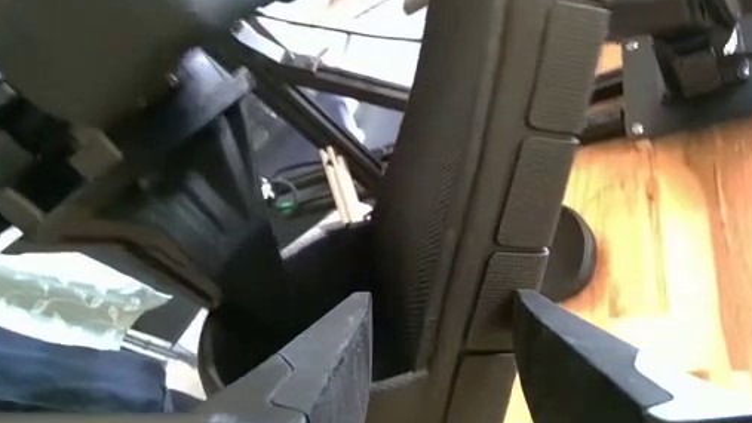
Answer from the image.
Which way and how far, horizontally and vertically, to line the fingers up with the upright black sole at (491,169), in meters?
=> right: 0.008 and up: 0.032
